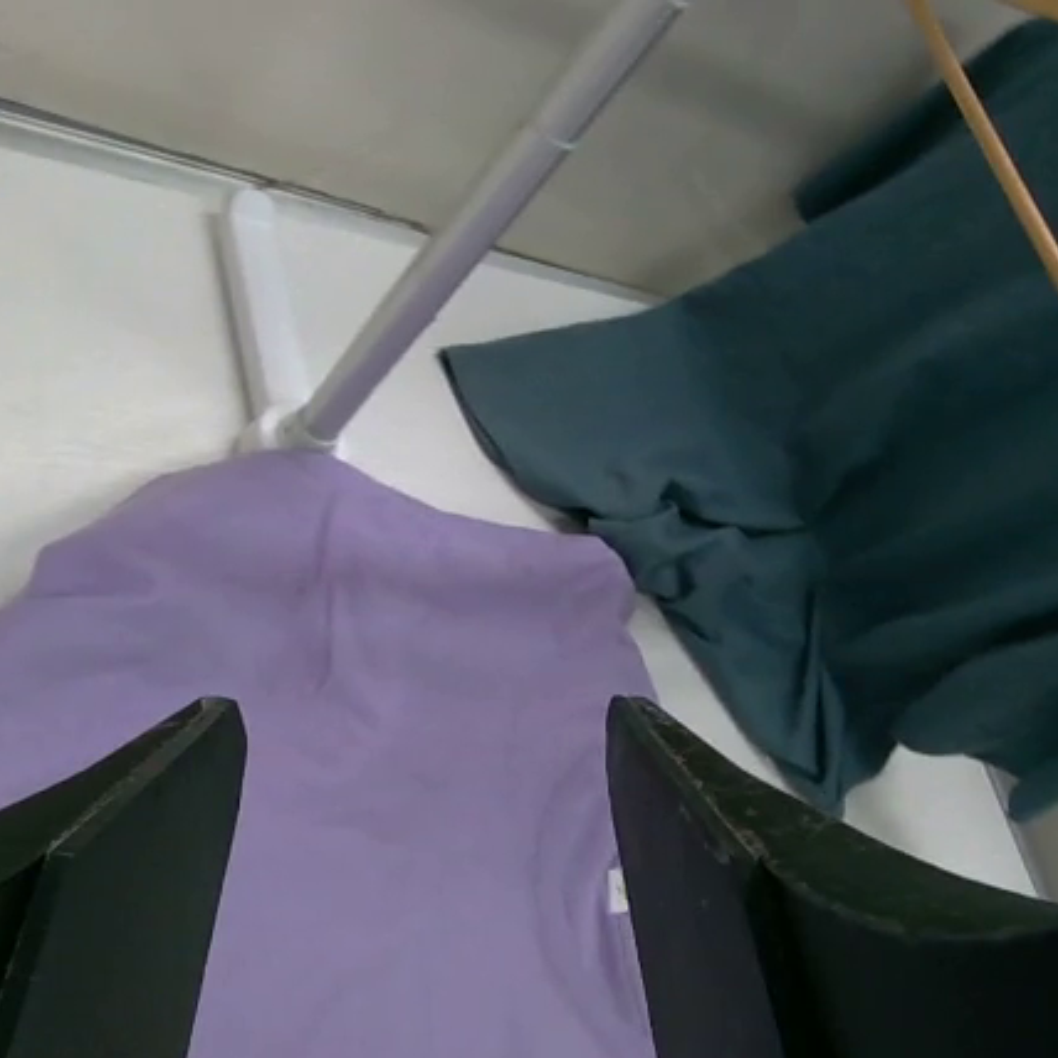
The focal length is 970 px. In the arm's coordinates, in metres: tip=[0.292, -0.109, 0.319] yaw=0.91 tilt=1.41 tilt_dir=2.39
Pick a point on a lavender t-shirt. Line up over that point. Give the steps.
Lavender t-shirt: pixel (426, 1019)
Spot straight below the gripper: (56, 973)
Gap right in the image ≈ 0.167 m
Gap up in the image ≈ -0.011 m
Image right, in the arm's axes = (cos(yaw), sin(yaw)) = (cos(0.91), sin(0.91)) = (0.614, 0.790)
Image up, in the arm's axes = (-sin(yaw), cos(yaw)) = (-0.790, 0.614)
Move = gap right × image right + gap up × image up = 0.167 × (0.614, 0.790) + (-0.011) × (-0.790, 0.614) = (0.111, 0.125) m
Target = tip + move = (0.292, -0.109) + (0.111, 0.125) = (0.403, 0.016) m
Distance to move = √(0.111² + 0.125²) = 0.167 m
Lined up before the move (within 0.02 m)? 0.167 ≥ 0.02, so no
